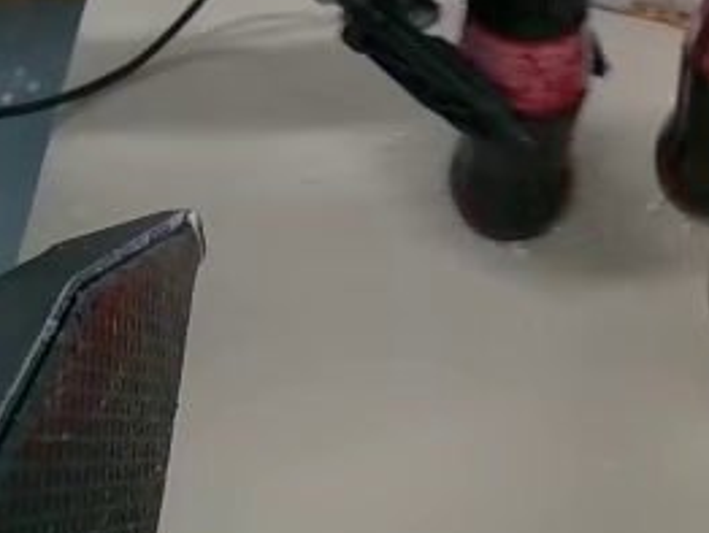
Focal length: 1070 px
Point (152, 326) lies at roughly 8.9 centimeters from the camera.
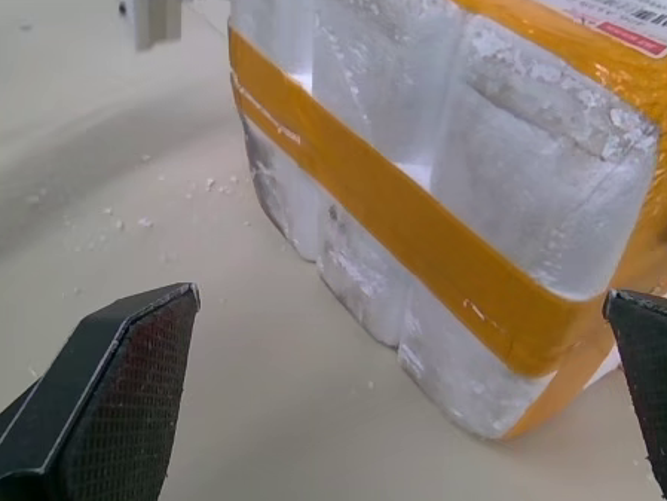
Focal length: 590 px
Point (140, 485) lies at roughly 7.2 centimeters from the camera.
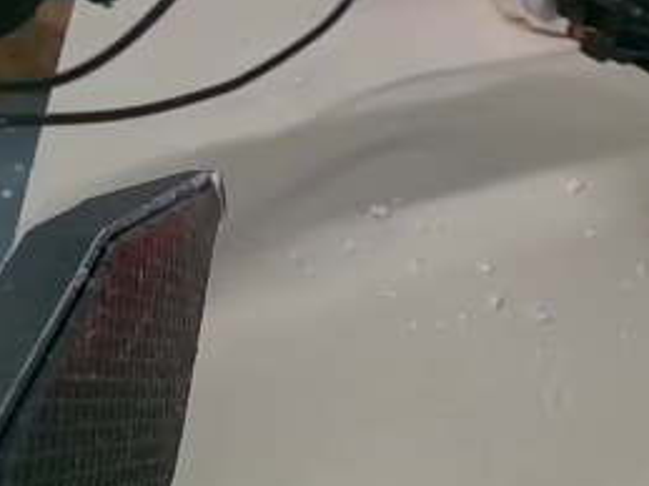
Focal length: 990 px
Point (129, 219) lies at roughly 8.5 centimeters from the camera.
